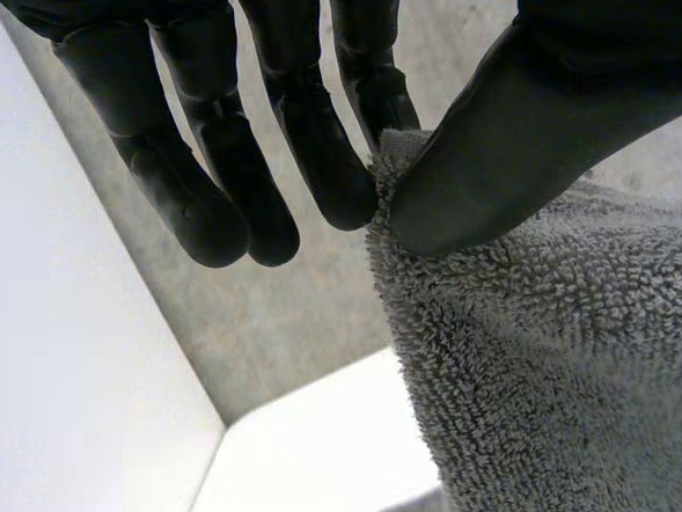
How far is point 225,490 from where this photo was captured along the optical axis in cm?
55.0

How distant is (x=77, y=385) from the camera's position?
47.4cm

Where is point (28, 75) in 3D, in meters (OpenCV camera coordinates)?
(-0.456, -0.263, 0.669)

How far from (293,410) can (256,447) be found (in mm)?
81

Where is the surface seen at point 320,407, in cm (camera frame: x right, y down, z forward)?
(-3.0, 21.7, 64.6)

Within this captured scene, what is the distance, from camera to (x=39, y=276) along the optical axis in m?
0.499

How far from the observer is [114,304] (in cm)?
61.1

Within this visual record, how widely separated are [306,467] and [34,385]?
29.0cm

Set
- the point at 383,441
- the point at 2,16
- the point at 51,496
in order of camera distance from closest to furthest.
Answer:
the point at 51,496, the point at 383,441, the point at 2,16

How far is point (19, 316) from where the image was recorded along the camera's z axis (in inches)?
17.52

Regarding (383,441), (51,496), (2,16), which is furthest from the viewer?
(2,16)

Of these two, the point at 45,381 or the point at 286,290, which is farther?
the point at 286,290

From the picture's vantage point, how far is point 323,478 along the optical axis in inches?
18.67

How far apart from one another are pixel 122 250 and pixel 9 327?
0.284 metres

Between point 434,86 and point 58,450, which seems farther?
point 434,86

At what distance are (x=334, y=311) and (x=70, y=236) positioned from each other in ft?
1.278

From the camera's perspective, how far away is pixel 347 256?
0.733 metres

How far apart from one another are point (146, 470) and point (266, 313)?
0.966 feet

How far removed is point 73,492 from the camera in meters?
0.404

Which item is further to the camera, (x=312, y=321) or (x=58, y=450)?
(x=312, y=321)

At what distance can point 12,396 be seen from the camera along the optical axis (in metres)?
0.393

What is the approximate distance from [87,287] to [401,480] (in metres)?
0.440

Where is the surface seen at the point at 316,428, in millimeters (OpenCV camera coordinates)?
(-32, 227, 593)
